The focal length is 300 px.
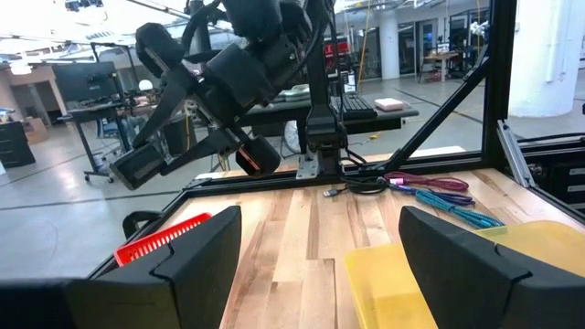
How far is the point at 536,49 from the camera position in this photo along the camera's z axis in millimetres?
3361

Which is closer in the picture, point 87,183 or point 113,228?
point 113,228

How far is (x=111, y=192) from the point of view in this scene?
3.28m

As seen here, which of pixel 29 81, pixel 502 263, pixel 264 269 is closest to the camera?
pixel 502 263

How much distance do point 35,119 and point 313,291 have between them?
6.02 metres

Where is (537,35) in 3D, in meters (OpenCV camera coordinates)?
(2.742, -1.491, 3.307)

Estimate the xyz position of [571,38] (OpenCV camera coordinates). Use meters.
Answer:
(3.056, -1.419, 3.245)

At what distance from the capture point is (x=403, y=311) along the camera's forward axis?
33.1cm

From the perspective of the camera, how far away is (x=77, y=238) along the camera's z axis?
7.796 ft

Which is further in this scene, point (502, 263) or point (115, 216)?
point (115, 216)

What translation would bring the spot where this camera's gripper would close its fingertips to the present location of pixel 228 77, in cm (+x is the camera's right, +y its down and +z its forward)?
(-7.2, -10.3, 16.5)

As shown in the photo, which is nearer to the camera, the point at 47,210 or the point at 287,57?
the point at 287,57

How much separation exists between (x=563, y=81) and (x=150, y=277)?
4.70m

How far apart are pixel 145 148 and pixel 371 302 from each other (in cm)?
30.2

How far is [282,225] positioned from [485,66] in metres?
0.51

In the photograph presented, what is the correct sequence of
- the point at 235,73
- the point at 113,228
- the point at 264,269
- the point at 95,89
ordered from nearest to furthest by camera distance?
the point at 235,73
the point at 264,269
the point at 113,228
the point at 95,89

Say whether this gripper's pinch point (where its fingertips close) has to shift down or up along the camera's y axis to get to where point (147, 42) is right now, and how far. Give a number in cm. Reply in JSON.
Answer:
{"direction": "up", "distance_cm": 13.4}

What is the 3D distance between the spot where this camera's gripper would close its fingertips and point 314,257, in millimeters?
360

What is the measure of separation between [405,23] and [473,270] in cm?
523.3

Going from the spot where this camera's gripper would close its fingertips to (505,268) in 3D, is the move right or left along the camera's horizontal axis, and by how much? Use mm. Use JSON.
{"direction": "right", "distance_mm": 35}

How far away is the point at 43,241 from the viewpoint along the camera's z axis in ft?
7.88

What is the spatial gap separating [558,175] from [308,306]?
656mm

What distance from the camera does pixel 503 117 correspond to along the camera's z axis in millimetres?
613

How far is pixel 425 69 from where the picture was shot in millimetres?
4731

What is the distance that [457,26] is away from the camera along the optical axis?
14.985 ft

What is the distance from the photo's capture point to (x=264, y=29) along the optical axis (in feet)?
1.01

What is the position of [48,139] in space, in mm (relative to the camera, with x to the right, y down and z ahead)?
(-4019, -454, 4776)
